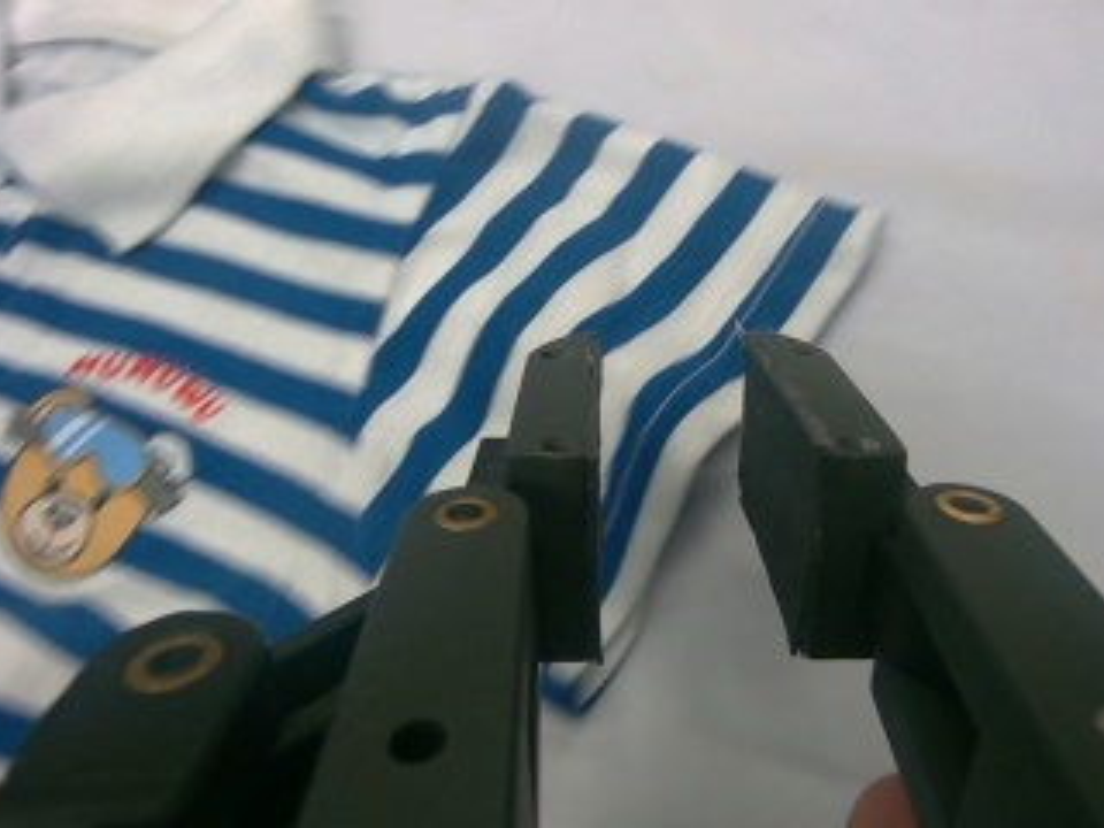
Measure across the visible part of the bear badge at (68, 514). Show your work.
True size ≈ 3.1 cm
Edge pixels: (41, 569), (115, 421)
Size in pixels = √((115 - 41)² + (569 - 421)²) = 165 px
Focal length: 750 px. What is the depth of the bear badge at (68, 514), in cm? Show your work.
Distance from the camera = focal length × true size / size in pixels = 750 × 3.1 / 165 = 14.1 cm
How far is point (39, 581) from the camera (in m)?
0.14
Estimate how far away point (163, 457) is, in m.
0.15
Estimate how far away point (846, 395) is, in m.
0.09
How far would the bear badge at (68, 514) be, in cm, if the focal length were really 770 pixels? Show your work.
Distance from the camera = focal length × true size / size in pixels = 770 × 3.1 / 165 = 14.5 cm
